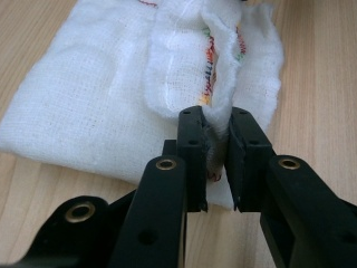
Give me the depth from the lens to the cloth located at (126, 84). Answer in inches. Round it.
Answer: Looks like 5 in.
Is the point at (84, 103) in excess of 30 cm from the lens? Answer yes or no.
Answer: No
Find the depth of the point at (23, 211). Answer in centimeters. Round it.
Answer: 14 cm, roughly.
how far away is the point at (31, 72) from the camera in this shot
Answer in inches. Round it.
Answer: I'd say 5 in.
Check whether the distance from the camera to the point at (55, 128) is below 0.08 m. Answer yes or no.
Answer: No
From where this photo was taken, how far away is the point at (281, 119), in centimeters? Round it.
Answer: About 14 cm from the camera.
